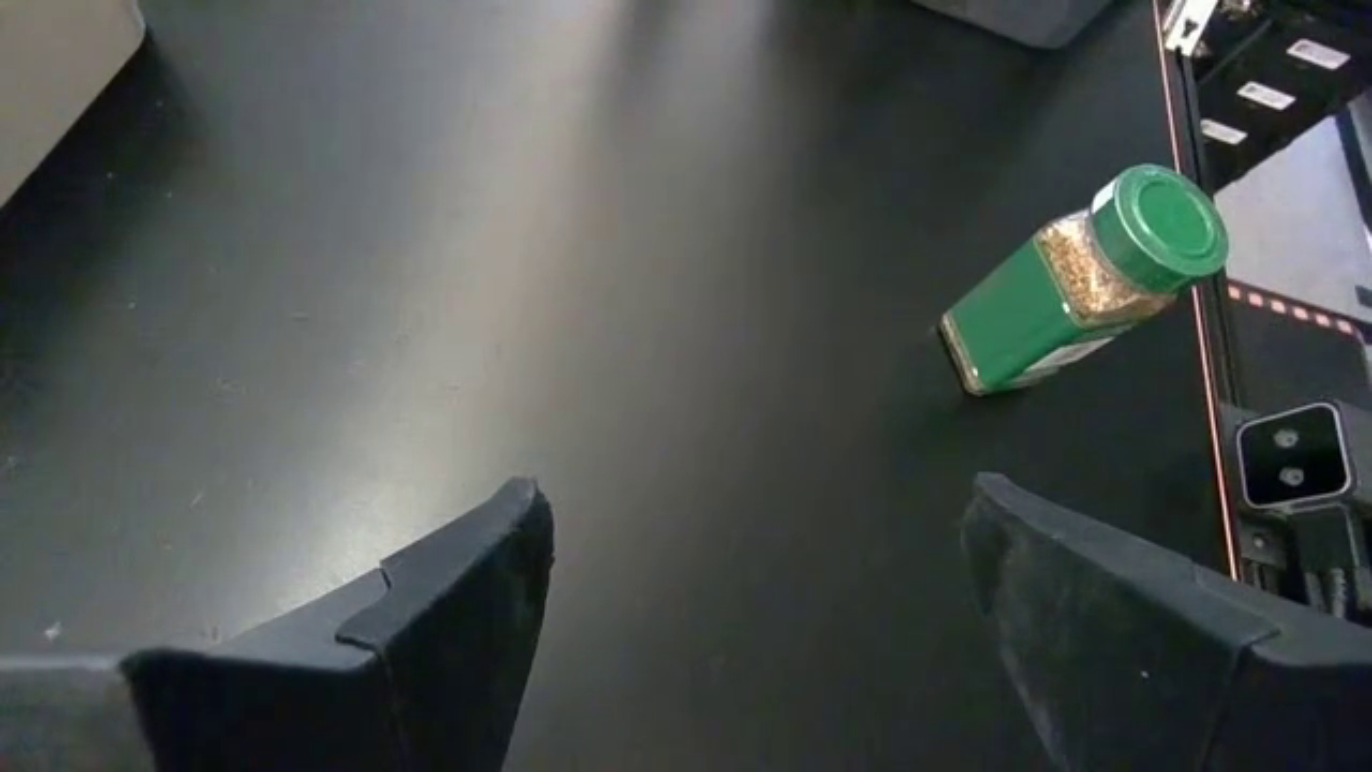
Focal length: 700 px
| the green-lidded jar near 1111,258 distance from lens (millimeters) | 236 |
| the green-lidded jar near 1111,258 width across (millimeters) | 48 |
